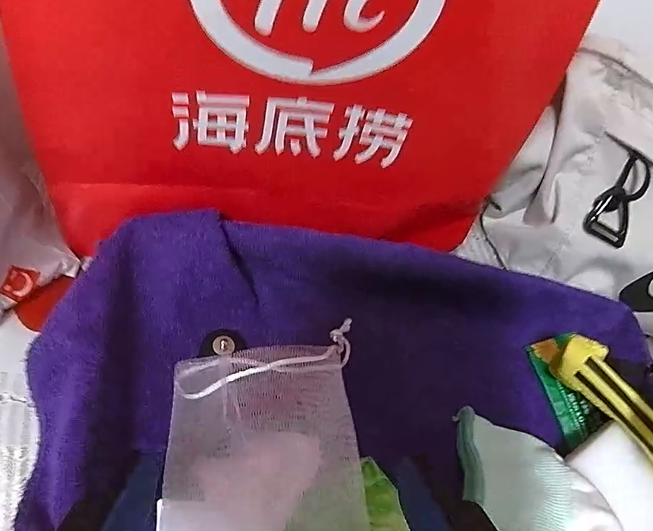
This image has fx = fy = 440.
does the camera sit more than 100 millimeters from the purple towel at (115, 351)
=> Yep
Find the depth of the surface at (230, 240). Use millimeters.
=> 200 millimeters
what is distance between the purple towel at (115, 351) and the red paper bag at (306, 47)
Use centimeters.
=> 13.8 centimeters
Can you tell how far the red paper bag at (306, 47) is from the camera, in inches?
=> 5.6 inches
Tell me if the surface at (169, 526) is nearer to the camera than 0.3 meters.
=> Yep
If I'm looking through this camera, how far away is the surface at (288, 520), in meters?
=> 0.131 meters
